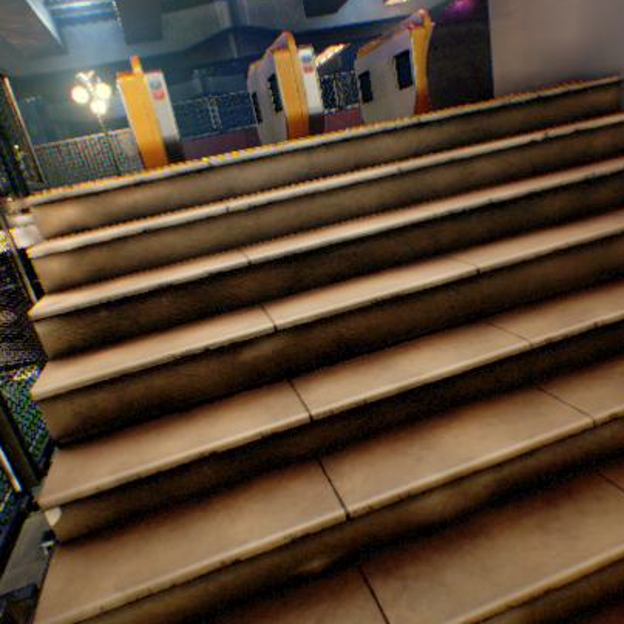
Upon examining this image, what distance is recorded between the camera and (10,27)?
77.4 ft

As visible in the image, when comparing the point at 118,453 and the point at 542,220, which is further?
the point at 542,220

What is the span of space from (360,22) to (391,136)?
35303 millimetres

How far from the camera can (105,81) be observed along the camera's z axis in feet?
104

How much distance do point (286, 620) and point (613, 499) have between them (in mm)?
1251

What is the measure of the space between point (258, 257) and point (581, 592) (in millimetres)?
1892

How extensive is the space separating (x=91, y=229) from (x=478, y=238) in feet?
7.24

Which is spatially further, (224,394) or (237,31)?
(237,31)

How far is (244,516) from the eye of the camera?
173cm

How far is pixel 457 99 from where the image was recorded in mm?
5534

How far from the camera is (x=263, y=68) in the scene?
645 cm

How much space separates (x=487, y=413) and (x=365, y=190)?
4.89 ft

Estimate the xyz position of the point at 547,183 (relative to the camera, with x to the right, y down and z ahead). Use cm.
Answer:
(133, -72, 281)

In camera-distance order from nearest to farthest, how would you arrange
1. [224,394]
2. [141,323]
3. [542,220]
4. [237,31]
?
[224,394], [141,323], [542,220], [237,31]

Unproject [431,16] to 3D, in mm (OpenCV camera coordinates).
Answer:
(8514, -20835, 36164)

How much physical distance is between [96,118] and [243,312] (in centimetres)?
5958

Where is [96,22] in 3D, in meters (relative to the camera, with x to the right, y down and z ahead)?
(-12.37, -16.55, 29.71)

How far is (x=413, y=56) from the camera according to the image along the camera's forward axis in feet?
20.6

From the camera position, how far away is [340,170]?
10.5ft

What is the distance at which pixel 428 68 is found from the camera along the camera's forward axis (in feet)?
19.5

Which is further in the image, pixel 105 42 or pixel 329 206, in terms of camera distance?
pixel 105 42

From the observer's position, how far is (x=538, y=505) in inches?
71.1

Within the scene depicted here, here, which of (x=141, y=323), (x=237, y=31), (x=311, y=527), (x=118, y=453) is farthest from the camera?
(x=237, y=31)
